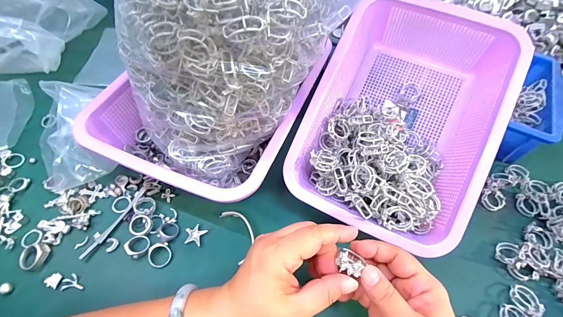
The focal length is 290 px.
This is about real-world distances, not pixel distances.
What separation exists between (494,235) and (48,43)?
0.648m

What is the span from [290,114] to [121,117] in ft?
0.689

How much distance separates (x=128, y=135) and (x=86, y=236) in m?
0.126

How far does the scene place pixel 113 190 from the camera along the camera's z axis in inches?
14.33

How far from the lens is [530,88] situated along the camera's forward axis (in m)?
0.406

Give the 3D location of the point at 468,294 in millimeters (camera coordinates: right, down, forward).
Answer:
(205, 148, 312)

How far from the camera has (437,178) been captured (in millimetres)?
342

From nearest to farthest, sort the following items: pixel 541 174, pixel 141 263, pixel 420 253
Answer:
pixel 420 253, pixel 141 263, pixel 541 174

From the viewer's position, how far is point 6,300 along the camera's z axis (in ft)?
0.975

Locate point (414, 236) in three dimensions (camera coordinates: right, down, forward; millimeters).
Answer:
(140, 82, 303)

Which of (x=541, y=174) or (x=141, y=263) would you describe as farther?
(x=541, y=174)

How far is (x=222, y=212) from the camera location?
1.143 ft

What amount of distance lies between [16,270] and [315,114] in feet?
1.151

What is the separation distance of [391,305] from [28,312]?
336mm

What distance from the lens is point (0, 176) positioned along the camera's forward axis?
367 millimetres

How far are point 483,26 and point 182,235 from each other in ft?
1.348

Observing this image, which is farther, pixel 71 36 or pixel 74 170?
pixel 71 36

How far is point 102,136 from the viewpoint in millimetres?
350

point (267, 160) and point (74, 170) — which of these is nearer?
point (267, 160)

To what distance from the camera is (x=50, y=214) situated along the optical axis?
0.343 m

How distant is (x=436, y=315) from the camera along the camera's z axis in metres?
0.216

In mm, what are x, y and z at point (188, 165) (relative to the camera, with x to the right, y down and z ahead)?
(-100, 7, 319)

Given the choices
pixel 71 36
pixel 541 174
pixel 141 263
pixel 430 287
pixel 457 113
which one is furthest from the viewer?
pixel 71 36
